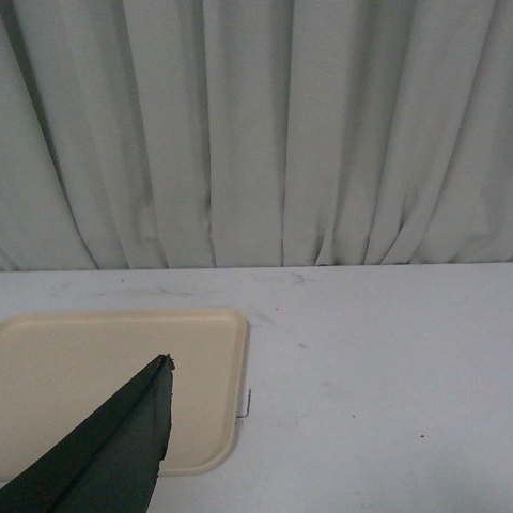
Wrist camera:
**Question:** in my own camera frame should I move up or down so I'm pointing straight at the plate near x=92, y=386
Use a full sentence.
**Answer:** In the camera picture, the jaws need to travel toward the plate near x=92, y=386 by going down.

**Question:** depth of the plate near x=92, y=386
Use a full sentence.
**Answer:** Measured from the camera, the plate near x=92, y=386 is 45.2 centimeters away.

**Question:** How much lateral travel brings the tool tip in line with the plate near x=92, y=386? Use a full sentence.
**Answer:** The lateral shift required before the jaws line up with the plate near x=92, y=386 is 22.5 centimeters to the left.

